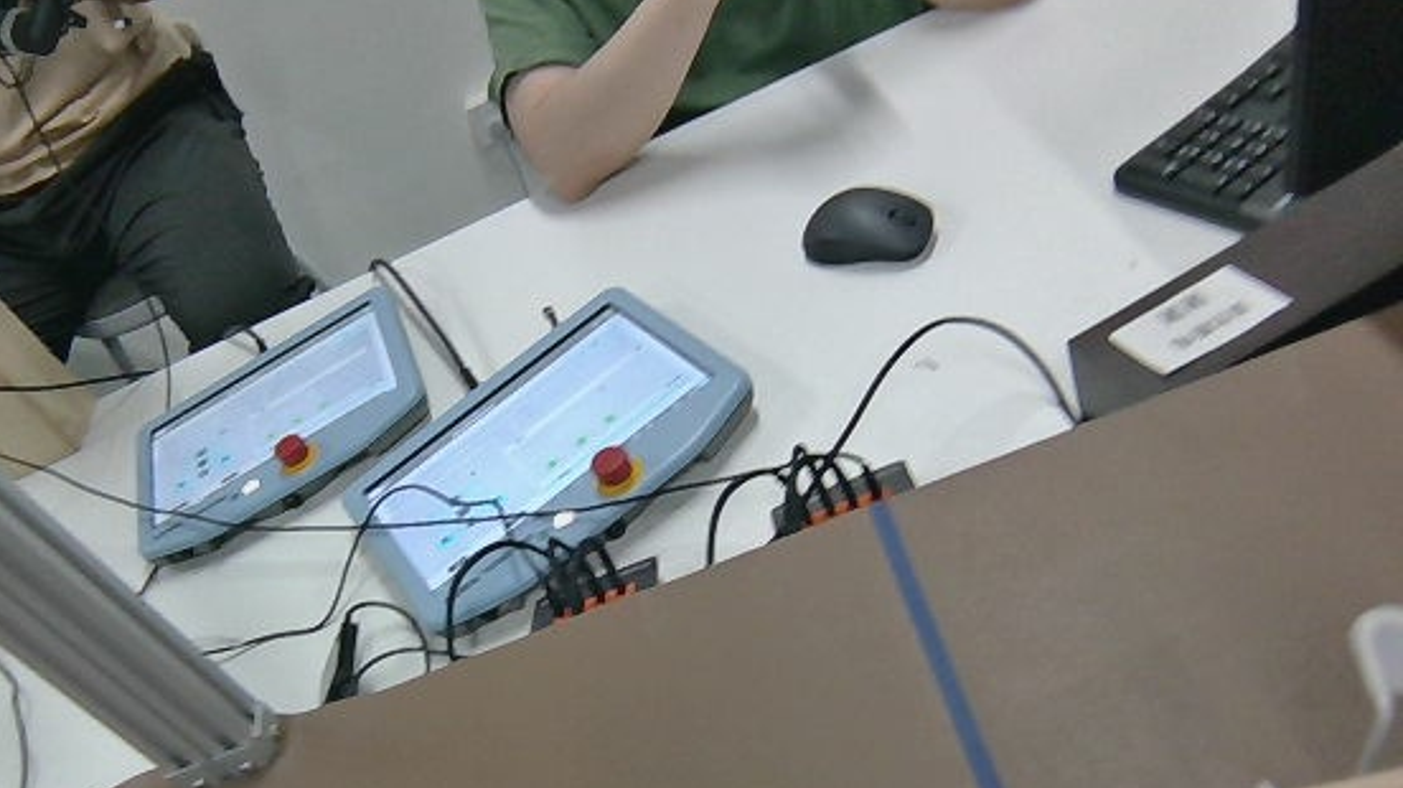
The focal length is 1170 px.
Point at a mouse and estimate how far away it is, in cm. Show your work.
Location: (862, 224)
Edges: (806, 226), (931, 226)
Apparent size = 931 - 806 = 125 px
Physical size: about 9.6 cm
Depth = focal length * physical size / apparent size = 1170 * 9.6 / 125 = 89.9 cm
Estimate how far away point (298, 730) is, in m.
0.692
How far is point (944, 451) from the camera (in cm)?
76.5
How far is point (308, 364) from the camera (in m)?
1.132
